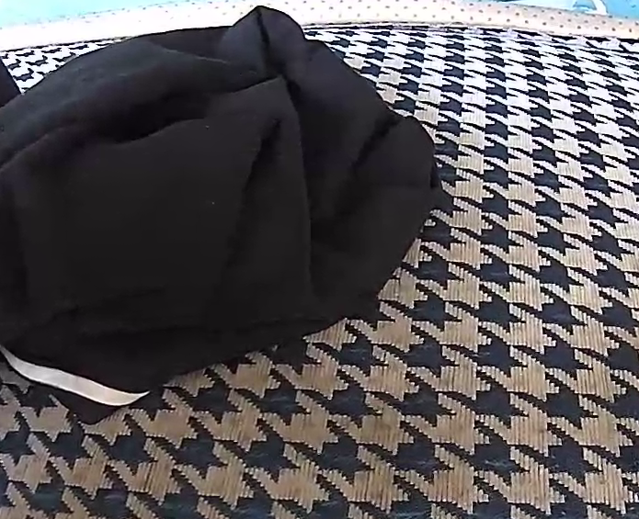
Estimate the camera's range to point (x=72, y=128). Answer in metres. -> It's 0.22 m away.
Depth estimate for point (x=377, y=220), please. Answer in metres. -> About 0.28 m.
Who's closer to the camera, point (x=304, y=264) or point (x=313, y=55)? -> Point (x=304, y=264), by the look of it.
